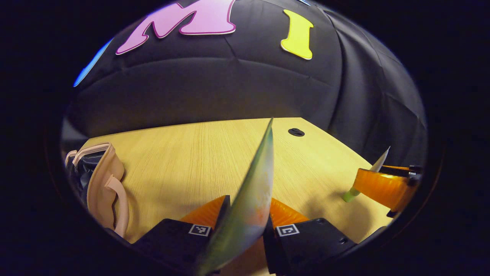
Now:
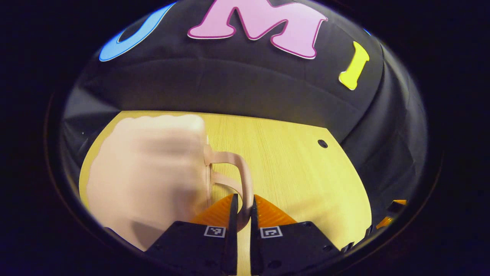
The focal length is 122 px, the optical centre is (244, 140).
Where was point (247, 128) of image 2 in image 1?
[184, 134]
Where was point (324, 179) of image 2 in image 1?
[312, 184]
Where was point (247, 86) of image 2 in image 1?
[167, 82]
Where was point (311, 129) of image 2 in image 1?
[276, 121]
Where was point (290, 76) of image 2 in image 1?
[212, 57]
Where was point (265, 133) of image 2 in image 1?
[207, 136]
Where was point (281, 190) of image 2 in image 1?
hidden
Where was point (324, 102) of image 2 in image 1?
[278, 80]
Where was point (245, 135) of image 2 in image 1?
[179, 142]
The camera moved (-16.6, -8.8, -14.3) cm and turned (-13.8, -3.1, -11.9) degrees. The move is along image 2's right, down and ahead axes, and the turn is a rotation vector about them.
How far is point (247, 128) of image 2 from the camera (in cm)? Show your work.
In image 1: (184, 134)
Lens distortion: too large to triangulate
Depth: about 49.1 cm
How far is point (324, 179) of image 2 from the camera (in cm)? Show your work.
In image 1: (312, 184)
Lens distortion: too large to triangulate
Depth: about 36.1 cm
